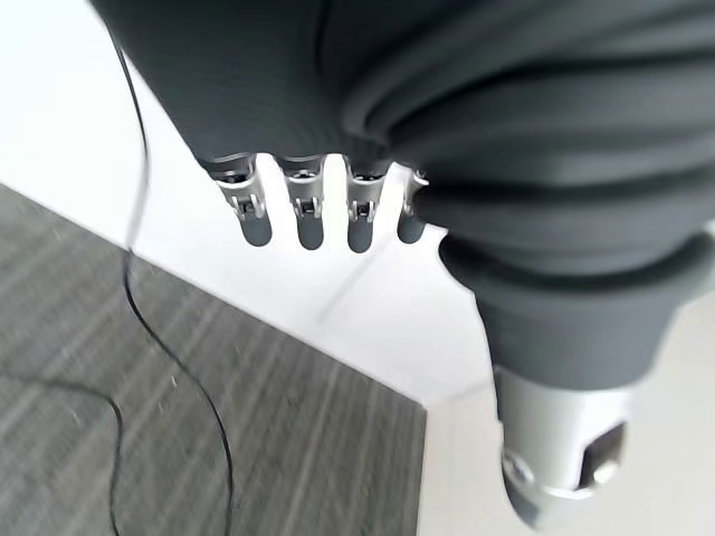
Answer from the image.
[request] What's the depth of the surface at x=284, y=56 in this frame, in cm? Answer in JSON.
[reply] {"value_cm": 7}
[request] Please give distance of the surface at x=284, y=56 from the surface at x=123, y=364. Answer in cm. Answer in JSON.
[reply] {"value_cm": 79}
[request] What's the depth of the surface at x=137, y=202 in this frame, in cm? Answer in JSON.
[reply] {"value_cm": 66}
